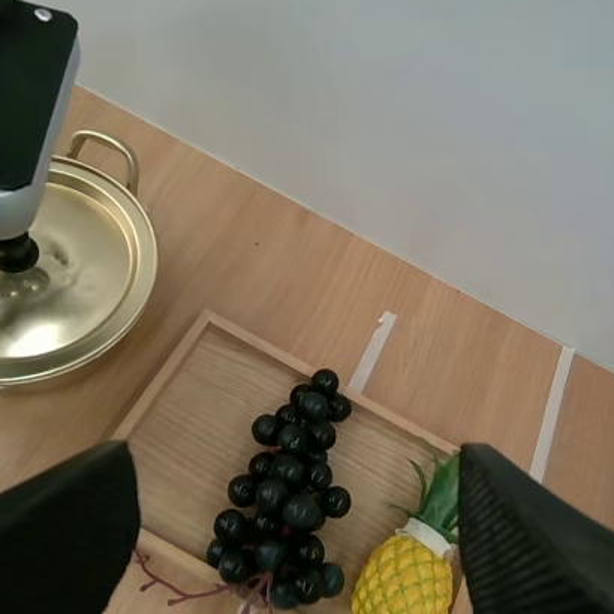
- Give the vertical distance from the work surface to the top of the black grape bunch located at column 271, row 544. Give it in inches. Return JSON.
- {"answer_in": 2.7}
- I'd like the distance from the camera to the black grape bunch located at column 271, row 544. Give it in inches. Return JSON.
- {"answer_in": 13.5}
